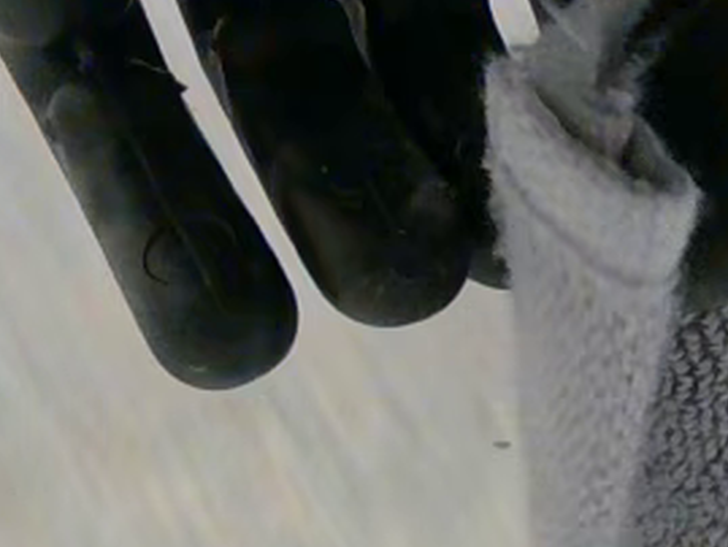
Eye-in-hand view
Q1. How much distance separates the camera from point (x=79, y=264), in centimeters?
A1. 54.9 centimeters

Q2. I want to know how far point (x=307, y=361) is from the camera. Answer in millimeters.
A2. 540 millimeters

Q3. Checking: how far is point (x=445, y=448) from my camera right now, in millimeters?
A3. 533 millimeters

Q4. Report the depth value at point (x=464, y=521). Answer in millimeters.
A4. 527 millimeters

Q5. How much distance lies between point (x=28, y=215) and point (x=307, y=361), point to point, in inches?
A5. 6.0 inches

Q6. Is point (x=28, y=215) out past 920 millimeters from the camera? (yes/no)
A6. no

